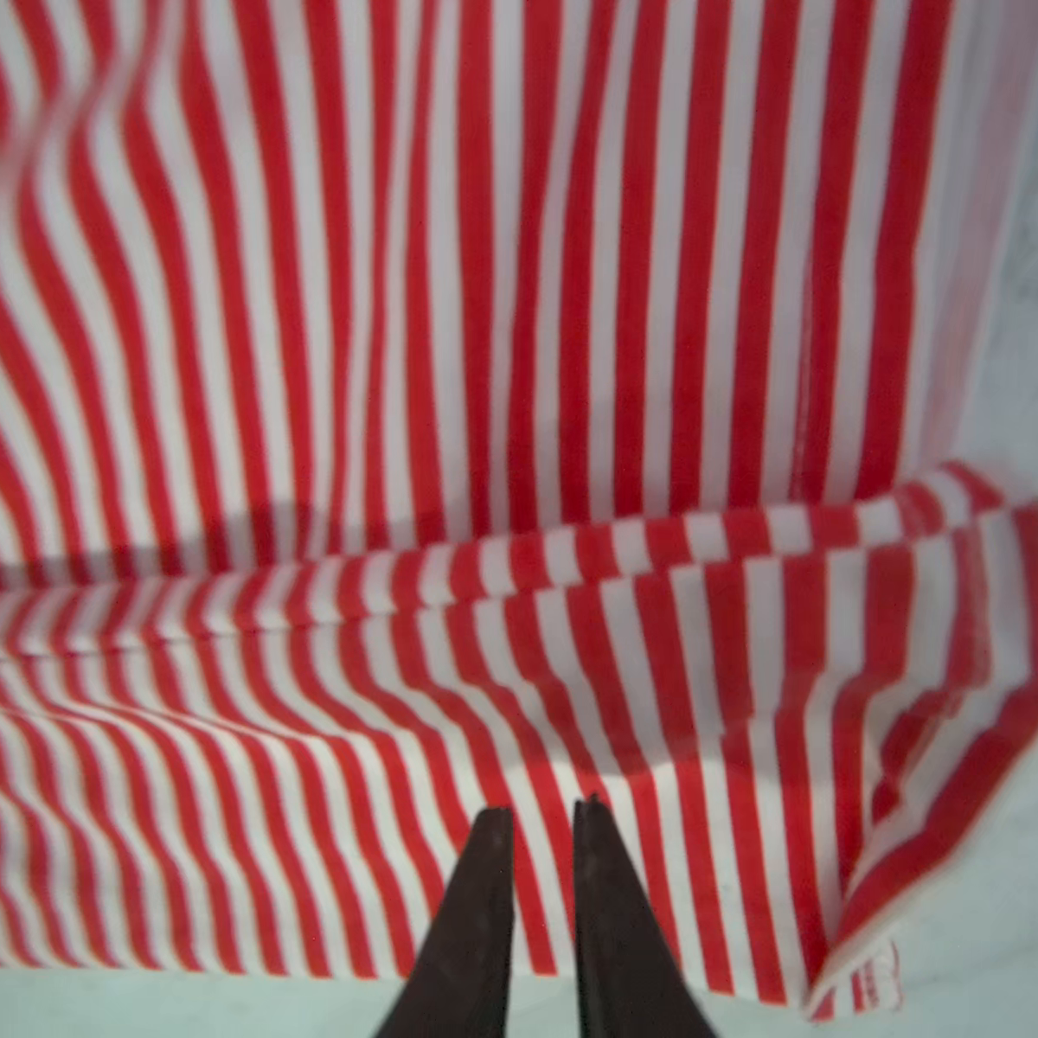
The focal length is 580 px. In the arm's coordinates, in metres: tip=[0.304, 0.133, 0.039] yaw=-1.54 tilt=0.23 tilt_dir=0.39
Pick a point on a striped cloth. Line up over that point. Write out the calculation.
Striped cloth: pixel (342, 391)
Spot straight below the gripper: (549, 755)
Gap right in the image ≈ -0.035 m
Gap up in the image ≈ 0.065 m
Image right, in the arm's axes = (cos(yaw), sin(yaw)) = (cos(-1.54), sin(-1.54)) = (0.031, -1.000)
Image up, in the arm's axes = (-sin(yaw), cos(yaw)) = (1.000, 0.031)
Move = gap right · image right + gap up · image up = -0.035 · (0.031, -1.000) + 0.065 · (1.000, 0.031) = (0.064, 0.037) m
Goal = tip + move = (0.304, 0.133) + (0.064, 0.037) = (0.368, 0.170) m
Distance to move = √(0.064² + 0.037²) = 0.074 m
Lined up already (within 0.02 m)? 0.074 ≥ 0.02, so no
